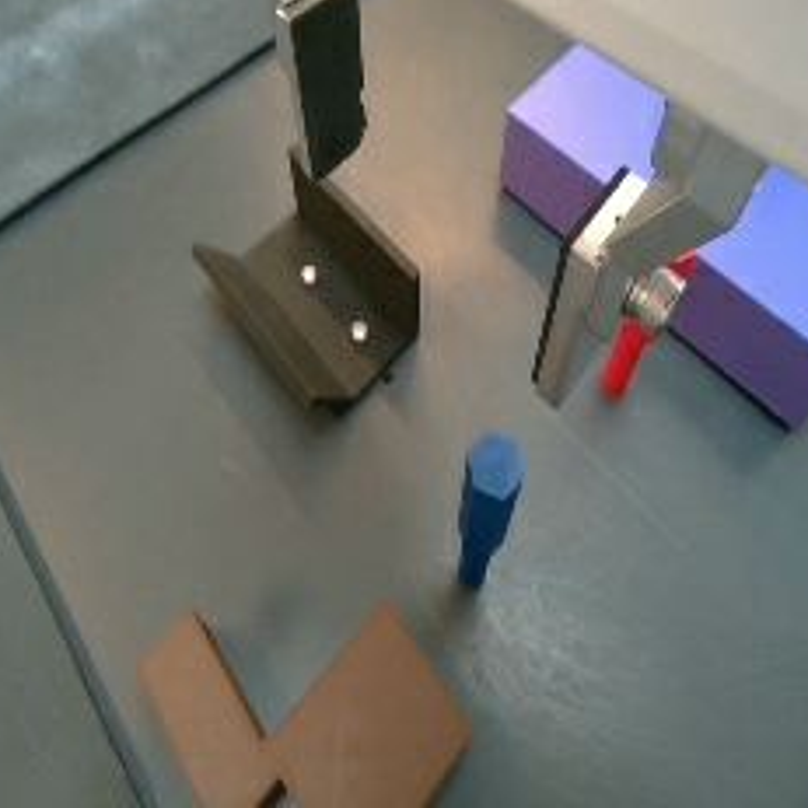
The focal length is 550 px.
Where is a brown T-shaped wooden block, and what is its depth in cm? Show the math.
Pixel: (376, 729)
Opposite edges: (160, 715), (457, 704)
Size in pixels = √((457 − 160)² + (715 − 704)²) = 297 px
Physical size ≈ 13.0 cm
Depth = focal length × physical size ÷ size in pixels = 550 × 13.0 ÷ 297 = 24.1 cm
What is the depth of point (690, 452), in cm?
32.4
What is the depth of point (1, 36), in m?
0.395
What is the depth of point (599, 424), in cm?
33.2
